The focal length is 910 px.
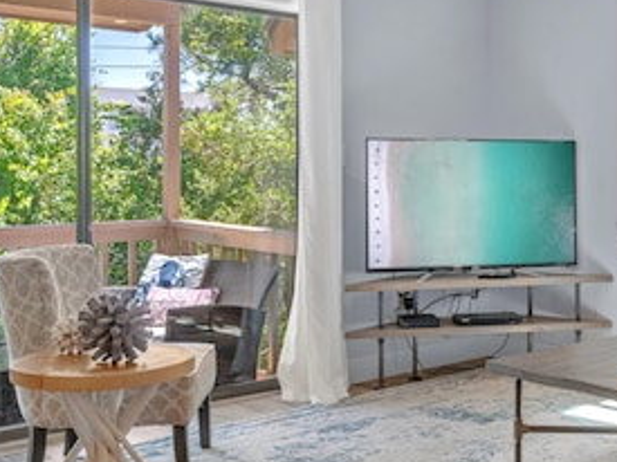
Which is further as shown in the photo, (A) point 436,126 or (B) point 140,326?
(A) point 436,126

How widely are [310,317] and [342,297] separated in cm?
27

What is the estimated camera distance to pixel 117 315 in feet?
9.65

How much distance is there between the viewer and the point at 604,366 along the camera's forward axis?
3105mm

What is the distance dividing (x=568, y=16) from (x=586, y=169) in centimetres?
92

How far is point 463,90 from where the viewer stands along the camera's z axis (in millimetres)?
5665

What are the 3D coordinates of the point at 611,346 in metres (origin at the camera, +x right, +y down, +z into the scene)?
(1.17, 0.45, 3.44)

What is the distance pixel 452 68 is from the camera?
5.60 meters

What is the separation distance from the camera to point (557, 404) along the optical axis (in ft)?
14.4

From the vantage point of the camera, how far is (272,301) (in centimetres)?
502

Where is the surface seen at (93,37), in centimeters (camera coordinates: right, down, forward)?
(-98, -91, 443)

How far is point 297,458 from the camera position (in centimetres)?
384

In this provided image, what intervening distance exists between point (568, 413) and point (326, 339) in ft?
4.28

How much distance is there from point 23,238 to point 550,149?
2792 millimetres

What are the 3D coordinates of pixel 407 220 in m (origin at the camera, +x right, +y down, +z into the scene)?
(0.55, -0.06, 5.02)

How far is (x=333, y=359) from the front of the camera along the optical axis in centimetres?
483

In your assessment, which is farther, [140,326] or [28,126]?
[28,126]

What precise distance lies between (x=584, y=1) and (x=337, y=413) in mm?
2729

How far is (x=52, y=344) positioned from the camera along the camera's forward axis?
3346 millimetres

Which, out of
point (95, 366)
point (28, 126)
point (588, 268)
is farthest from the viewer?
point (588, 268)

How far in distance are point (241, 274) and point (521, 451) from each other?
6.27 feet

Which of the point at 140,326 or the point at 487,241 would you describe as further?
the point at 487,241

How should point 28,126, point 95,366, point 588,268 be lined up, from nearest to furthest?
point 95,366 → point 28,126 → point 588,268
